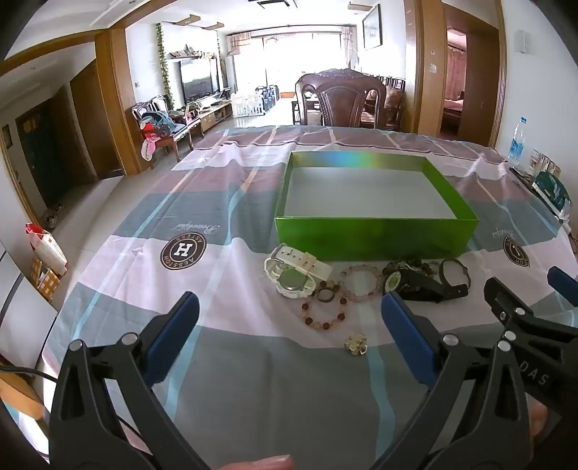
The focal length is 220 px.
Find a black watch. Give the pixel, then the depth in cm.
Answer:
[412,284], 21.4 cm

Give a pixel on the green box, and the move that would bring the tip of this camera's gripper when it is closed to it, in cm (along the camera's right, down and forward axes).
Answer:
[376,235], offset (10.3, -2.7, 11.8)

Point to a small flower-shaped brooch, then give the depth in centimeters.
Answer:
(356, 344), 19.7 centimeters

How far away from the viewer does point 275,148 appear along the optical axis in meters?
0.603

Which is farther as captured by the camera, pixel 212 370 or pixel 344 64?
pixel 344 64

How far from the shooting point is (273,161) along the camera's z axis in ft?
1.758

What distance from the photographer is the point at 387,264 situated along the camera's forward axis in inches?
10.76

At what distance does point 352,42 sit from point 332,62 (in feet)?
2.648

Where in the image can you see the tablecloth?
(231, 362)

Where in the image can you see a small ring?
(325,295)

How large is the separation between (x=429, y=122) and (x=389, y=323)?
2460 millimetres

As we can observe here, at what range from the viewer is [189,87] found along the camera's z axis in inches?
131.28

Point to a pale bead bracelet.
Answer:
(361, 280)

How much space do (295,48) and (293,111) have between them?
243.3 cm

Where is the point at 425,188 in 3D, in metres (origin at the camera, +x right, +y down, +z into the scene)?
(0.270, -0.080, 0.379)

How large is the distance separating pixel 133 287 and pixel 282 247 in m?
0.236

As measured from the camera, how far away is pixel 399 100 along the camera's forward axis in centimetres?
205.6

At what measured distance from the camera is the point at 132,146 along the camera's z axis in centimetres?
235.2

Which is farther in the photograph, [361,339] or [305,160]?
[305,160]

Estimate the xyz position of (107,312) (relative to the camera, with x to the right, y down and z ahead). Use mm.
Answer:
(-265, 122, 226)

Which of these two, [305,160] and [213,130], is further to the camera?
[213,130]

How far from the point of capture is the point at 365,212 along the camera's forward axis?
355 mm

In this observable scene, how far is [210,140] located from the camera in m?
0.737
